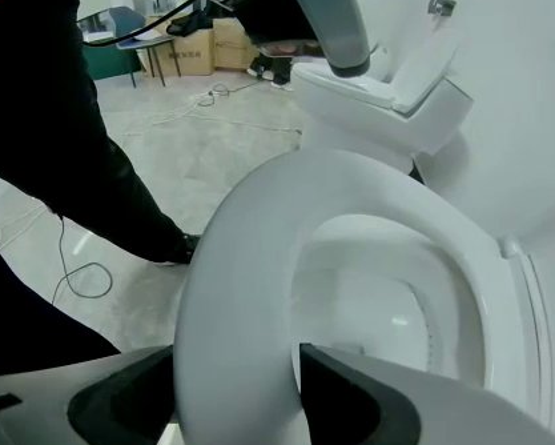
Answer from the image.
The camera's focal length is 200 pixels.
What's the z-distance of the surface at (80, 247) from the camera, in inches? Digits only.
22.5

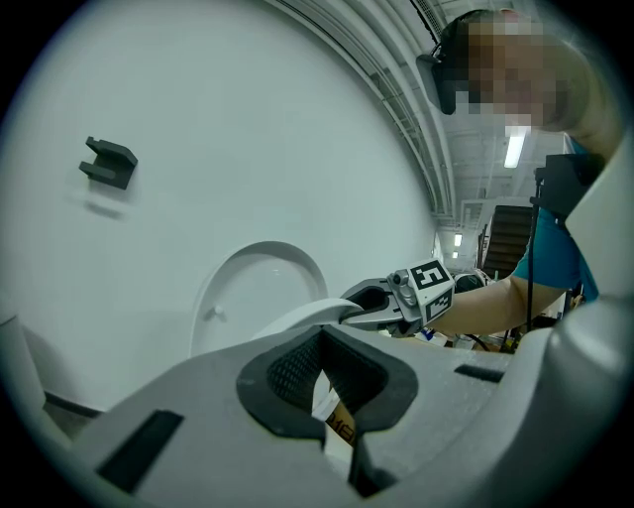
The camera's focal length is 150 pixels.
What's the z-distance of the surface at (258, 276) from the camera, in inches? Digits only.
12.9

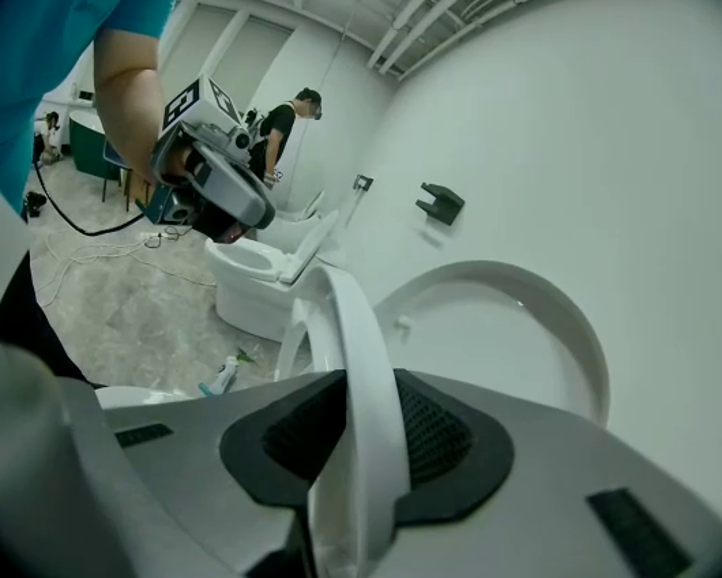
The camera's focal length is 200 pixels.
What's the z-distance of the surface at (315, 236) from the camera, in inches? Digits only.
42.0

